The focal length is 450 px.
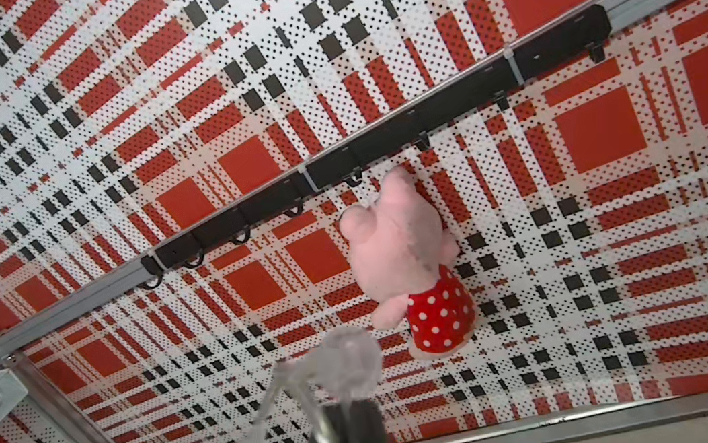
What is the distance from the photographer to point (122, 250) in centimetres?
66.4

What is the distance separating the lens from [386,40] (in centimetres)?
44.5

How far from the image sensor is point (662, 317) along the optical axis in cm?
56.8

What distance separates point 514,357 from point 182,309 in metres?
0.501

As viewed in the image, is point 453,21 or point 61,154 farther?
point 61,154

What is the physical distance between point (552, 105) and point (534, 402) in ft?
1.405

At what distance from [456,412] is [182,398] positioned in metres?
0.481

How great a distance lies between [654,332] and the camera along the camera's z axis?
582mm

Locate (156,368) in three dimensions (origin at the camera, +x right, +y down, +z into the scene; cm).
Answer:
(-34.6, 23.6, 79.9)

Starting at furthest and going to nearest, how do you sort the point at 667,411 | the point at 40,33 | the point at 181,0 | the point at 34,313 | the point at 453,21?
1. the point at 34,313
2. the point at 667,411
3. the point at 40,33
4. the point at 181,0
5. the point at 453,21

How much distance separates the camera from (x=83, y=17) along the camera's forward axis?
48.5 centimetres

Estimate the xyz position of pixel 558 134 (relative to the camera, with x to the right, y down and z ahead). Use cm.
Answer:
(21.2, -8.6, 47.1)

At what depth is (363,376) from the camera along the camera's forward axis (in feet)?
0.271

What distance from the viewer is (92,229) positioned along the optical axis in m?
0.652

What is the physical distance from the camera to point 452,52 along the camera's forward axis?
0.442 meters

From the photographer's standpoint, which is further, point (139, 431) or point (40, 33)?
point (139, 431)

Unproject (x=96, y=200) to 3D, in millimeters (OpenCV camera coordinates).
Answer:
(-362, -30, 623)

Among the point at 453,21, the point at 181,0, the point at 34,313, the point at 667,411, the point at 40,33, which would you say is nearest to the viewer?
the point at 453,21

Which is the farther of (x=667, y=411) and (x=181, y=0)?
(x=667, y=411)

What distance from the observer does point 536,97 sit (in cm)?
45.3

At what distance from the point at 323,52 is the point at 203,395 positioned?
621 mm

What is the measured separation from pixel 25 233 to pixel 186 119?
14.21 inches

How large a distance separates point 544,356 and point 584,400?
0.280ft
